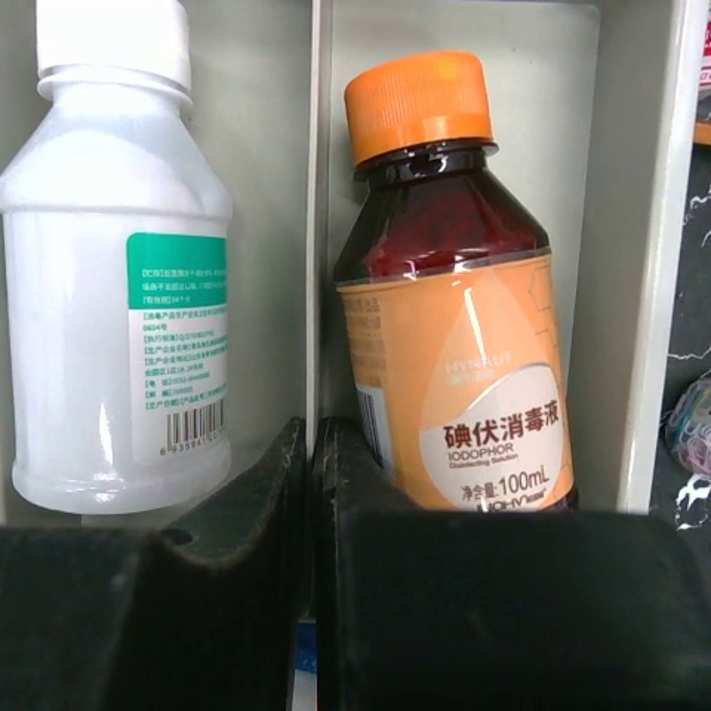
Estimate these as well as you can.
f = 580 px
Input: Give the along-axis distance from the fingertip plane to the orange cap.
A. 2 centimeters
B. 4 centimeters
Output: A
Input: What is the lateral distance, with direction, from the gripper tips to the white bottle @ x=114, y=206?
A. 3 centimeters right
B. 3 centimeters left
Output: B
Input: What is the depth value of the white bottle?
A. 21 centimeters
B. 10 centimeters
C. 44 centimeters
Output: B
